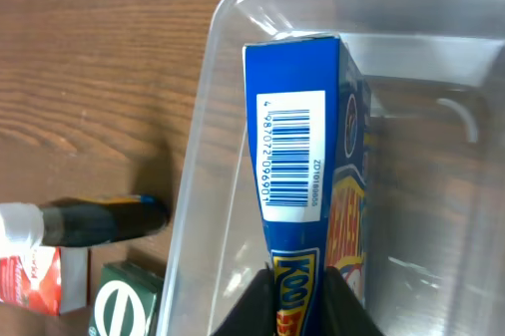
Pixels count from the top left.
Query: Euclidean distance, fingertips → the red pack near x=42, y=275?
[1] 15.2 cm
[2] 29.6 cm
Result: [2]
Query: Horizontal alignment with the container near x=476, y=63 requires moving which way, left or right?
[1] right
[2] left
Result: [1]
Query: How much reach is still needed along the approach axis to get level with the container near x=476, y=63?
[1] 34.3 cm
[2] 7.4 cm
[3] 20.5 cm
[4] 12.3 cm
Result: [4]
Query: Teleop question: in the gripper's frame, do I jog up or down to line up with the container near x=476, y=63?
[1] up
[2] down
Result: [1]
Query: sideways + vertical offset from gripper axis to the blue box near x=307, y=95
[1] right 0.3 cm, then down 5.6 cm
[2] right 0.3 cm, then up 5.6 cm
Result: [2]
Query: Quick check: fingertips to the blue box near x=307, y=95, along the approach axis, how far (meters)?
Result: 0.010 m.
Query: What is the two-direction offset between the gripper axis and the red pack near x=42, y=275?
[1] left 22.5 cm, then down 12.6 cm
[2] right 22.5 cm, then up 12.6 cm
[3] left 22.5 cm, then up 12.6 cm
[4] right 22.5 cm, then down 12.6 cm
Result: [1]
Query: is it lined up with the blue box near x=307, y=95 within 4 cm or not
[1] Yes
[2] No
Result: [2]
